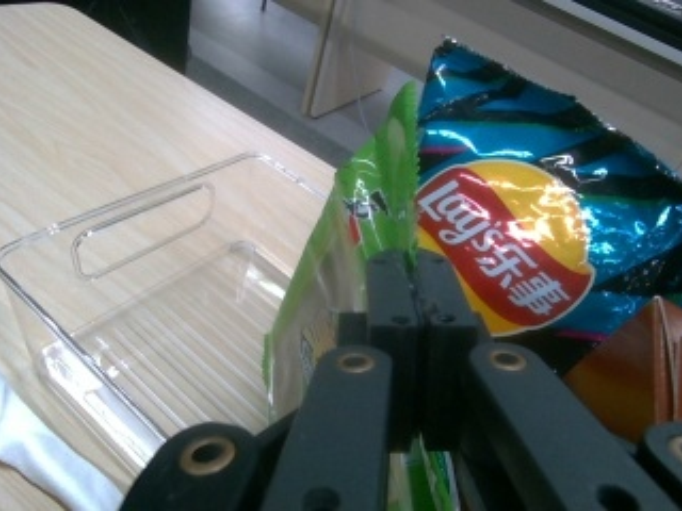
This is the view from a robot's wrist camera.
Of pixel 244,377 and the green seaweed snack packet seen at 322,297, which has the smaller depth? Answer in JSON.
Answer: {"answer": "green seaweed snack packet seen at 322,297"}
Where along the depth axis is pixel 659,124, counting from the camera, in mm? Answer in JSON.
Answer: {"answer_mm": 1206}
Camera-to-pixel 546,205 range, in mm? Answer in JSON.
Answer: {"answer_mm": 134}
